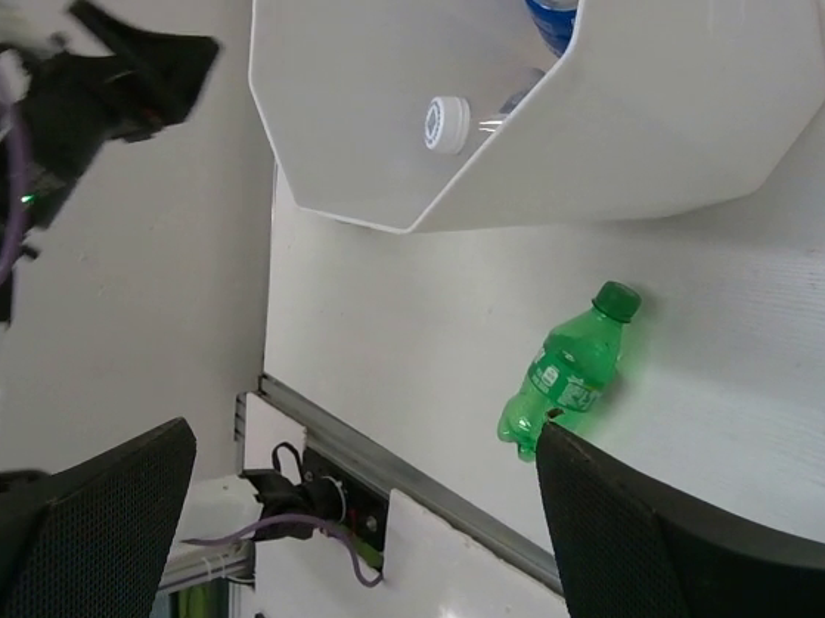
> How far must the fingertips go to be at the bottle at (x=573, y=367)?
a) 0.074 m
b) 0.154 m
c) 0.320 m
c) 0.320 m
